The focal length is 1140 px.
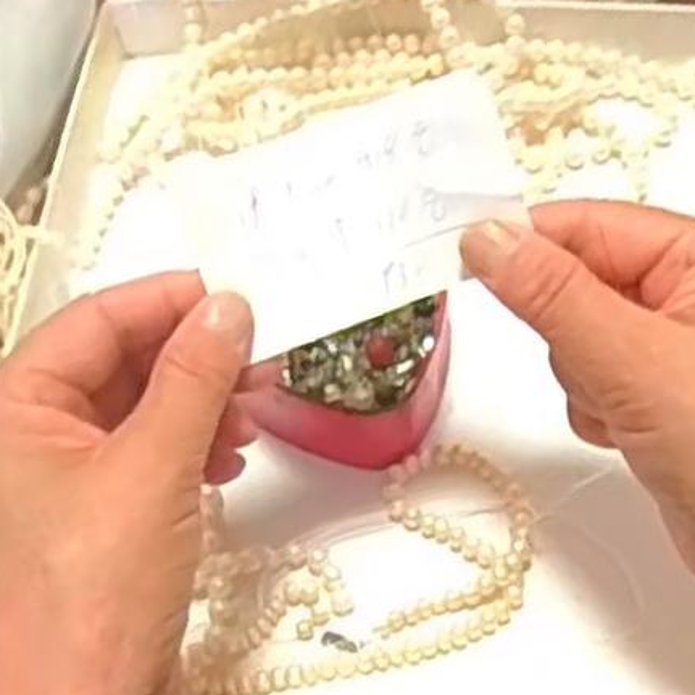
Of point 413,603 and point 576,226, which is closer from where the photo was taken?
point 576,226

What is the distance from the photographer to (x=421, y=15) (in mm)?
477

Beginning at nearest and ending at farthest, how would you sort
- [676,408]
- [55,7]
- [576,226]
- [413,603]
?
1. [676,408]
2. [576,226]
3. [413,603]
4. [55,7]

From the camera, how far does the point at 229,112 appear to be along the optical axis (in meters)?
0.481

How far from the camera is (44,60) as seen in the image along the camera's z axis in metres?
0.461

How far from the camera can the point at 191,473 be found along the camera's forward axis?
27.7 centimetres

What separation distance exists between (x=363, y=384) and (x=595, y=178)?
14.1 centimetres

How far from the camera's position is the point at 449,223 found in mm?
312

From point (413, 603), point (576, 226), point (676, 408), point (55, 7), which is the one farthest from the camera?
point (55, 7)

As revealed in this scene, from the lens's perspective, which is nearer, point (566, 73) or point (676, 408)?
point (676, 408)

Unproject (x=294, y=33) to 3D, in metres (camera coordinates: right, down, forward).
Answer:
(-0.022, -0.132, 0.493)

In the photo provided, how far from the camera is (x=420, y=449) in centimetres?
39.4

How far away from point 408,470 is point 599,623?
0.081 metres

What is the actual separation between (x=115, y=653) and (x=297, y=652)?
121 mm

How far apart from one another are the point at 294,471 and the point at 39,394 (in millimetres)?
133

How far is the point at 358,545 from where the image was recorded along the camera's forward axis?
38.2cm

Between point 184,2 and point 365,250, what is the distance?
22.3cm

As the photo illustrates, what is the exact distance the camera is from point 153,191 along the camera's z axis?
46.8 cm

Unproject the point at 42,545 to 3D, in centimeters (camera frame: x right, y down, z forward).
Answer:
(-7.0, 4.5, 26.0)

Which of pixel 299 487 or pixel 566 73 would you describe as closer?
pixel 299 487

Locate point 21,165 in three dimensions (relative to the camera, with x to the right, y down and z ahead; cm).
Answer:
(-12.8, -7.1, 45.7)

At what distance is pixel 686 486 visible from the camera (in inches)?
10.85
